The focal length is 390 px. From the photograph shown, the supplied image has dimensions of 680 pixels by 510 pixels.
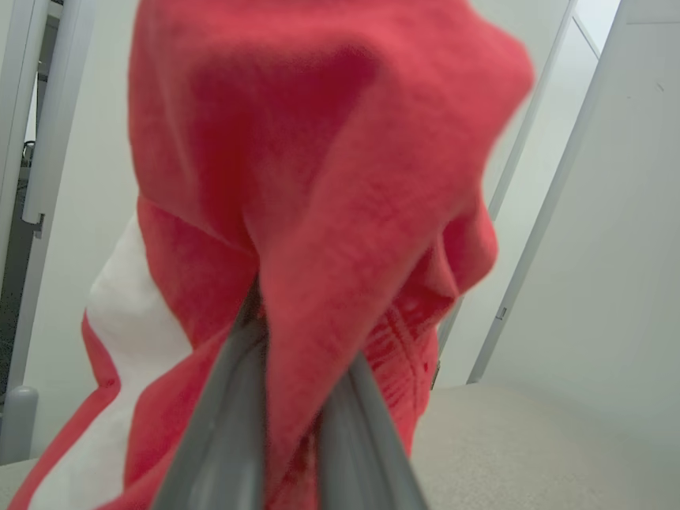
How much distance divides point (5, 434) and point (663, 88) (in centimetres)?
130.7

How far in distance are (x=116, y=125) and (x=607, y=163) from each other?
94.2 centimetres

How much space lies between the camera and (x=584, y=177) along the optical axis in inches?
35.17

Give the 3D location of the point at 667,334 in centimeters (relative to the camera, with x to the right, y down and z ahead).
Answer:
(61.6, 15.0, 77.6)

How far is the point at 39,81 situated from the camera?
15.66 inches

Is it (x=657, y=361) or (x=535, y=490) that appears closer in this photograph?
(x=535, y=490)

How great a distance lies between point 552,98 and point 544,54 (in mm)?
119

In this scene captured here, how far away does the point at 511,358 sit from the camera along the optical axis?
3.134 ft

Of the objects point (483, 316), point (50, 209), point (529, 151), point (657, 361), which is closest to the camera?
point (50, 209)

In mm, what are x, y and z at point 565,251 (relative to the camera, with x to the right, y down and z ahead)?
(494, -8, 902)

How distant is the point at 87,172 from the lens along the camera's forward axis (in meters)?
0.462

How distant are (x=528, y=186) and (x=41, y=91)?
1.120 metres

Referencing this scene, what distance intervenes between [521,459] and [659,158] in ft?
2.160

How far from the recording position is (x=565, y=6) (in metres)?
0.932

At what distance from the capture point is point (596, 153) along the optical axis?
88.0 centimetres

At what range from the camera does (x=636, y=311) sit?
818mm

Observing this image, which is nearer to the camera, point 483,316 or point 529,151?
point 529,151

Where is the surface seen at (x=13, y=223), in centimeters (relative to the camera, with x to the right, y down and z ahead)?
(-40.3, -3.9, 42.7)

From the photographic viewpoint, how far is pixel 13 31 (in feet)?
1.199

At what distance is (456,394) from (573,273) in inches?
16.22

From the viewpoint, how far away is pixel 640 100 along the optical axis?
2.731 feet

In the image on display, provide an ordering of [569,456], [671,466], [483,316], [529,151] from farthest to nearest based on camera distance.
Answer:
[483,316]
[529,151]
[671,466]
[569,456]

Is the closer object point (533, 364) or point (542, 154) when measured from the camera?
point (533, 364)
